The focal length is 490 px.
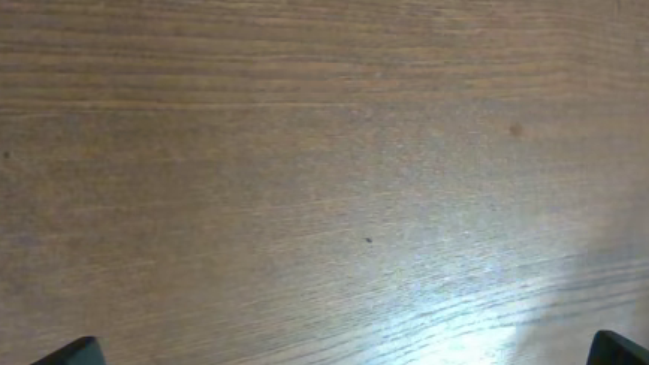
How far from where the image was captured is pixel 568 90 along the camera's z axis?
32.6cm

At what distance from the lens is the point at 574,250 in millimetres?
349

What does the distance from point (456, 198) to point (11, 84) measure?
0.244 meters

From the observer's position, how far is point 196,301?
259 millimetres

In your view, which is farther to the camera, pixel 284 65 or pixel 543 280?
pixel 543 280

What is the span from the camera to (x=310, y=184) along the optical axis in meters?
0.272

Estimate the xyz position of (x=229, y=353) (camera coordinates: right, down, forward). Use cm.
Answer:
(-5.2, 9.5, 26.9)

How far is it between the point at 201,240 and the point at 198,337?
5.3 cm

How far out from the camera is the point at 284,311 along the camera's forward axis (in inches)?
10.90

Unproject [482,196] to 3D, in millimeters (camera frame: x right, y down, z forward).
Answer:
(104, 9, 313)

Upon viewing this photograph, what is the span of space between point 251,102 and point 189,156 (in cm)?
4.2

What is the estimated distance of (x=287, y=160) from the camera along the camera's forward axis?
0.872ft

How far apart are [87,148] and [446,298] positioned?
0.745ft

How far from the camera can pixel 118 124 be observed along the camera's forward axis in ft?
0.773

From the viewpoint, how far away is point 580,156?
338 mm

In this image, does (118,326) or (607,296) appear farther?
(607,296)

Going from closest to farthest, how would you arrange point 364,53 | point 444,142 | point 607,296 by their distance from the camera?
1. point 364,53
2. point 444,142
3. point 607,296

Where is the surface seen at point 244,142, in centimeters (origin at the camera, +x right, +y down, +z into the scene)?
(-4.1, -2.1, 25.6)

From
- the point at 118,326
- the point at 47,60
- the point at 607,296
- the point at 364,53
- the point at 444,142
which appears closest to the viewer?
the point at 47,60

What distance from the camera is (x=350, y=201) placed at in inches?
11.08

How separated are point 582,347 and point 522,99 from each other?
0.672 feet

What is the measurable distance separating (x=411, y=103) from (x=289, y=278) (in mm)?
124

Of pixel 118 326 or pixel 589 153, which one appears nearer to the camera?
pixel 118 326
